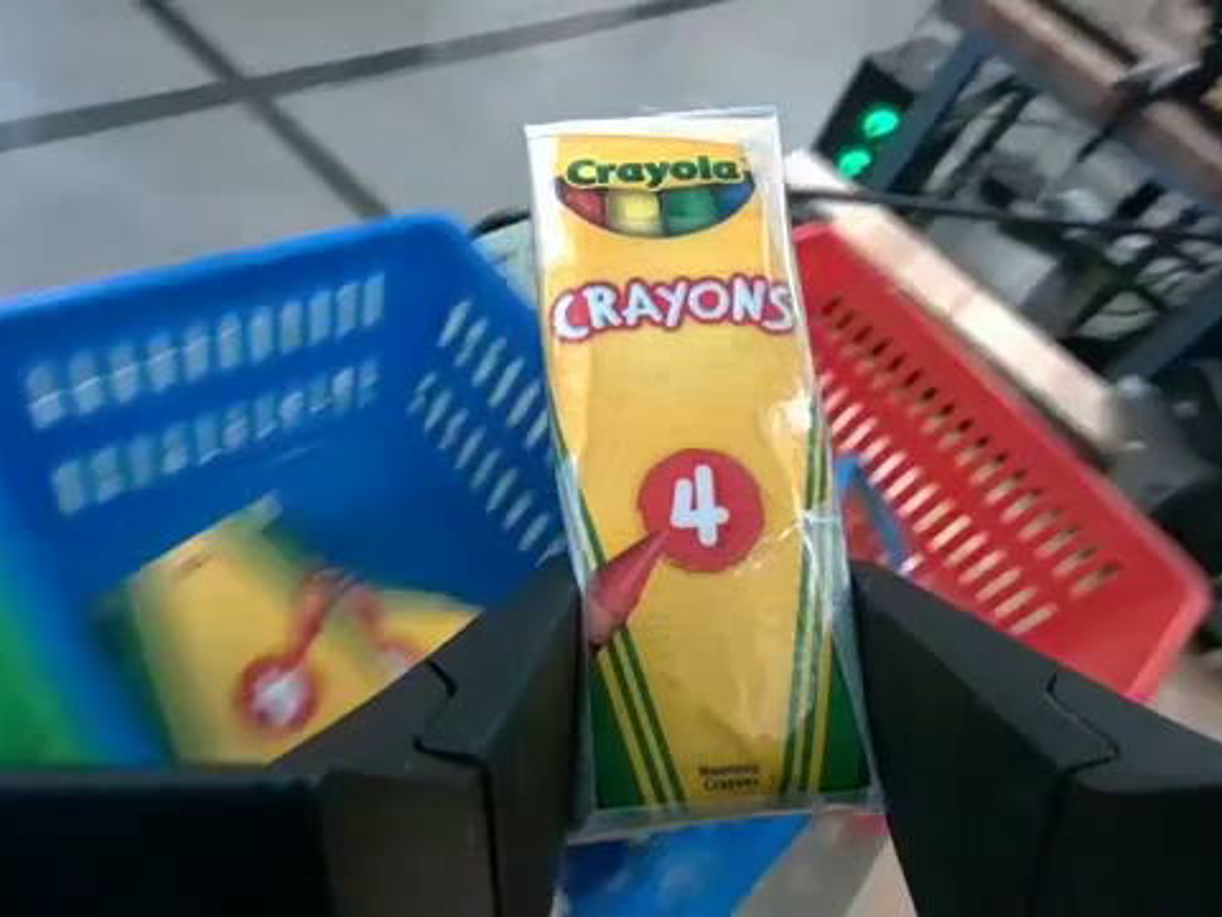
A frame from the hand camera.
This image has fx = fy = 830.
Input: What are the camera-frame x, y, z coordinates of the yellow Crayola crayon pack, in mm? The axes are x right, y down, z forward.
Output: (5, -3, 98)
